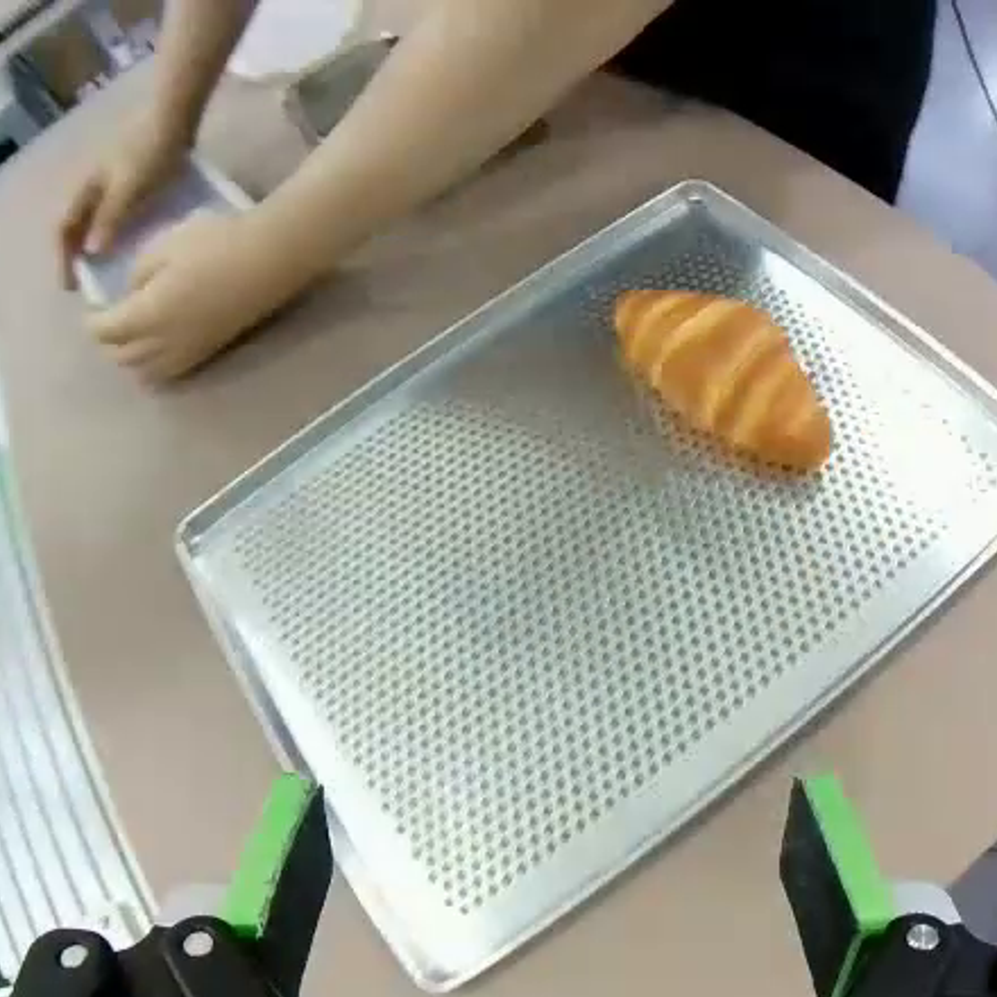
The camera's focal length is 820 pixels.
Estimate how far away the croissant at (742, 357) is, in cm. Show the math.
Physical span ~ 6.8 cm
Edges: (683, 417), (776, 324)
Apparent span = sqrt((776 - 683)**2 + (417 - 324)**2) = 132 px
Distance from the camera = focal length * physical span / apparent span = 820 * 6.8 / 132 = 42.2 cm
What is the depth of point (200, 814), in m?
0.386
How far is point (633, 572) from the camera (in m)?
0.396
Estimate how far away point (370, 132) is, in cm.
39.1
